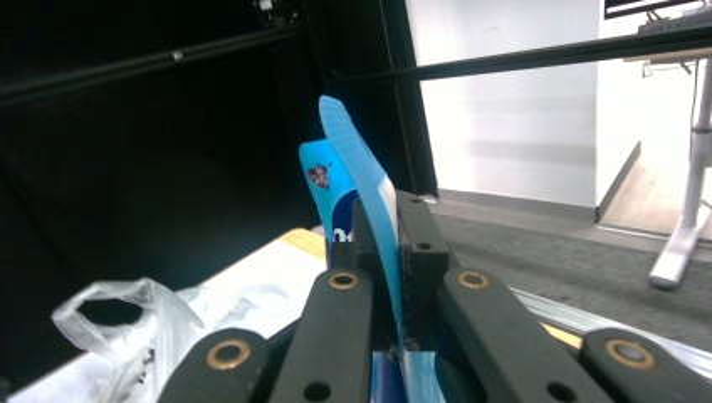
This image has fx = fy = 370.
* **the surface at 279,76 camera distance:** 5 feet.
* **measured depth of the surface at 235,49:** 4 feet.
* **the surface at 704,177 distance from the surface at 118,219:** 6 feet.
